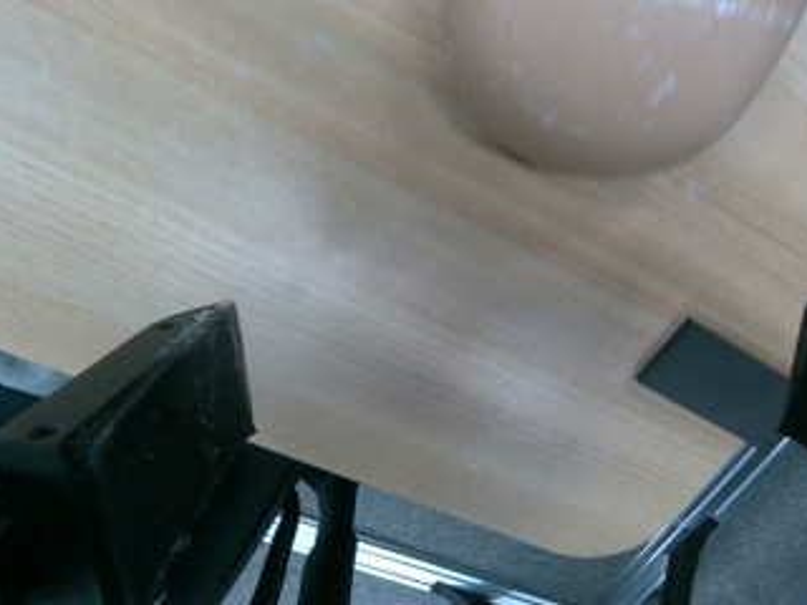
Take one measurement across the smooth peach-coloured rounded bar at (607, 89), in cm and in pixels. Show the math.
True span ≈ 5.0 cm
Opposite edges: (452, 89), (760, 89)
Apparent span = 760 − 452 = 308 px
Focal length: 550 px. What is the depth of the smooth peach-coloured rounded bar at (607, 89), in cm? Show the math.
Distance = focal length × true span ÷ apparent span = 550 × 5.0 ÷ 308 = 8.9 cm
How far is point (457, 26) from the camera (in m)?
0.08
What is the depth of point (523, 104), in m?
0.09
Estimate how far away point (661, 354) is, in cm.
13.1
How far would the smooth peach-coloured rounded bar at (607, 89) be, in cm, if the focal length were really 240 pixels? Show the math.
Distance = focal length × true span ÷ apparent span = 240 × 5.0 ÷ 308 = 3.9 cm
